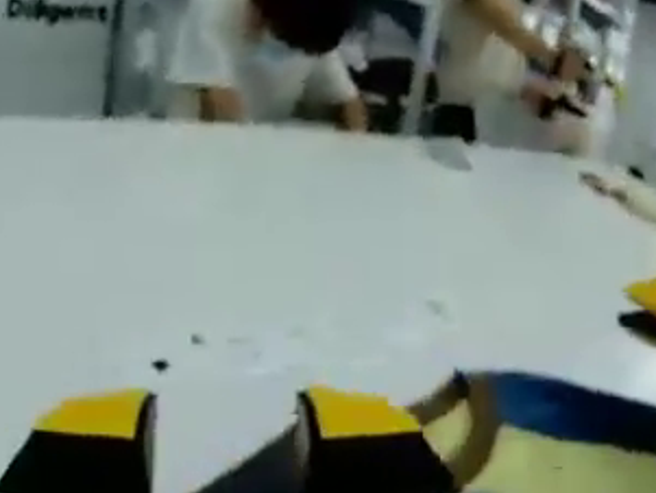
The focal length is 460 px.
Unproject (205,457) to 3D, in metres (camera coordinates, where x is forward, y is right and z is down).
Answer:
(0.209, -0.055, 0.106)

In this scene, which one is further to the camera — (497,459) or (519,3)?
(519,3)

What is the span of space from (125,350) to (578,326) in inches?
15.91

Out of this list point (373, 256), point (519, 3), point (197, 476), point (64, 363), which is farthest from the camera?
point (519, 3)

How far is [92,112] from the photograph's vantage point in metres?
2.094

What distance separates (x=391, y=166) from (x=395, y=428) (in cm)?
72.3

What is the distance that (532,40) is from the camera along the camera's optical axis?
1225 millimetres

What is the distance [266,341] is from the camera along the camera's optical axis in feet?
1.003

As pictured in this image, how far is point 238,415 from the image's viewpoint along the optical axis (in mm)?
240

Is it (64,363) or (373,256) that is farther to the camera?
(373,256)

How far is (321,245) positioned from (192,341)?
0.200m

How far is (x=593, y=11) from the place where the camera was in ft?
10.675

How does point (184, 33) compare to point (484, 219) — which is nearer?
point (484, 219)

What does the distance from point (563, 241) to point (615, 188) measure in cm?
65.2

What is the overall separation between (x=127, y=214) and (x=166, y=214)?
40mm

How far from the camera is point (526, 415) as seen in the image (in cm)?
27.5

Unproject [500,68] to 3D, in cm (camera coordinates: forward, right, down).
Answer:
(130.2, 55.8, -52.0)

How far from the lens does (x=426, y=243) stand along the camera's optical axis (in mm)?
518

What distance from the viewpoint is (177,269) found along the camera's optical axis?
1.171 ft

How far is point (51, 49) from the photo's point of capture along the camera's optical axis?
1.835 meters

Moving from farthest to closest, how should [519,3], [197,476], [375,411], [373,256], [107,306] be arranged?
[519,3]
[373,256]
[107,306]
[197,476]
[375,411]

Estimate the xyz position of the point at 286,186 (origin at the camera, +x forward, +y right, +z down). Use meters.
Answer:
(0.589, -0.053, -0.076)

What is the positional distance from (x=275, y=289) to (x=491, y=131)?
114.3cm
